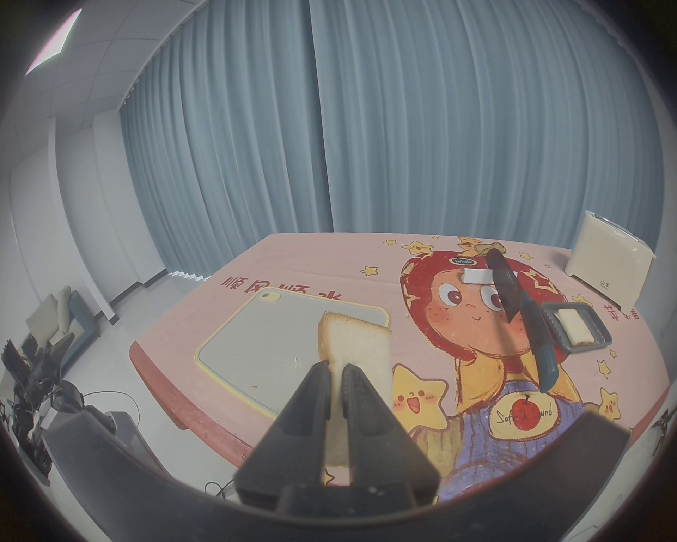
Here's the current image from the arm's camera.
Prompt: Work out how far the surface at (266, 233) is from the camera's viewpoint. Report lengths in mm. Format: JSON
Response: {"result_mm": 1385}

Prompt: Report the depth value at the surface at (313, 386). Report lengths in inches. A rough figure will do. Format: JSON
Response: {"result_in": 3}

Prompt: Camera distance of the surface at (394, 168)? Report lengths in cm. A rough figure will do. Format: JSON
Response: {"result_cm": 88}

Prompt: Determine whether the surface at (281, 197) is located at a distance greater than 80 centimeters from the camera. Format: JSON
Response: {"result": true}

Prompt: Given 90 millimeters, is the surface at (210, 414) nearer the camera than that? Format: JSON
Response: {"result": false}

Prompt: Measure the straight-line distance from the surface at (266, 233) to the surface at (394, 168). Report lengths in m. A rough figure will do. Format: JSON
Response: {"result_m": 1.04}

